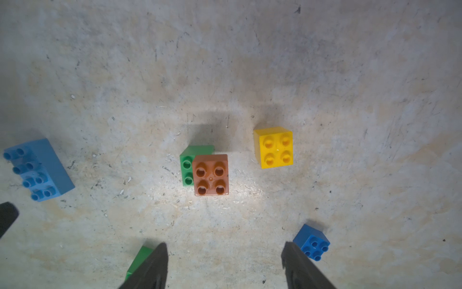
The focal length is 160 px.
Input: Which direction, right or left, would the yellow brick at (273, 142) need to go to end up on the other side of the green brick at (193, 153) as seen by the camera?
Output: Left
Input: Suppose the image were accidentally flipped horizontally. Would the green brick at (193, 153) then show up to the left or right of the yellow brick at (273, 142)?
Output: Right
